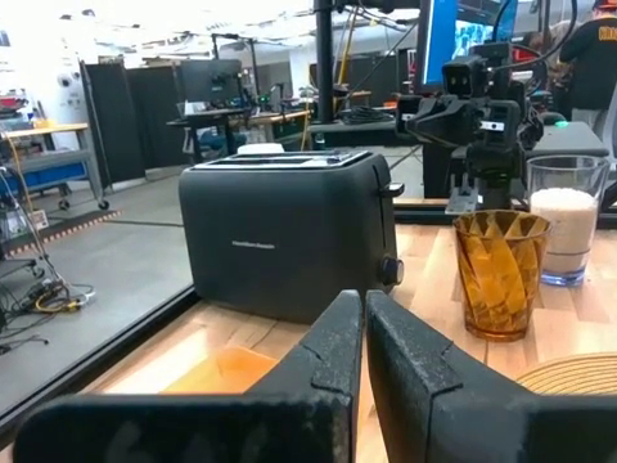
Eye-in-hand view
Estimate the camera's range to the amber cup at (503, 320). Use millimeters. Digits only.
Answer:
406
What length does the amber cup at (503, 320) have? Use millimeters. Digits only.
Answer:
131
